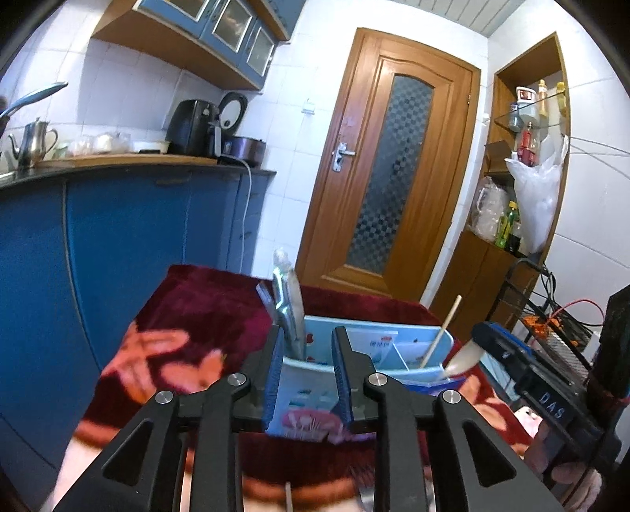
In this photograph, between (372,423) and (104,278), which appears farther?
(104,278)

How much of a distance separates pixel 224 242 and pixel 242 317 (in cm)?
84.8

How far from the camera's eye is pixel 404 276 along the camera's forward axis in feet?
4.801

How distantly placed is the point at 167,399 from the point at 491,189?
141.0 centimetres

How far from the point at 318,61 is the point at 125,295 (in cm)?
159.1

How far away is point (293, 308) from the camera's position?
0.658 ft

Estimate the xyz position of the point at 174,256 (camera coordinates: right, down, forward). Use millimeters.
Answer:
(-475, -47, 759)

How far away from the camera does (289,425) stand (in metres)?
0.184

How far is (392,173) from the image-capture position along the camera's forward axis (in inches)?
50.23

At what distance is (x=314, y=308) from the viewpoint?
1.443 feet

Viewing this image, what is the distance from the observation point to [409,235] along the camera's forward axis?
137.9cm

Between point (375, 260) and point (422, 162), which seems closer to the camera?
point (422, 162)

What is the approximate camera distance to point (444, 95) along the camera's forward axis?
3.368ft

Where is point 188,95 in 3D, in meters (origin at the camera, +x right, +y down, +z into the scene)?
(-0.681, -0.978, 0.973)

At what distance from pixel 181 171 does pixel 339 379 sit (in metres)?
0.773

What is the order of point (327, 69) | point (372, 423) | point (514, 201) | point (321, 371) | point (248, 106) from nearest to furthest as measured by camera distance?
point (372, 423) < point (321, 371) < point (514, 201) < point (327, 69) < point (248, 106)

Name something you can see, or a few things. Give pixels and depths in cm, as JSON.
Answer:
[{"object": "light-blue utensil holder", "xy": [378, 339], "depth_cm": 23.0}, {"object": "flat metal utensil", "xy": [289, 303], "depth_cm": 20.1}, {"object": "wooden chopstick", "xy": [440, 333], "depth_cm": 23.8}, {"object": "red patterned cloth", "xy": [189, 315], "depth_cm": 32.1}, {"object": "spoon", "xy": [465, 357], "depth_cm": 21.5}, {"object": "wooden door", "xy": [390, 166], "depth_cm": 126.3}]

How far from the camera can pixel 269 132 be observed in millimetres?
1322
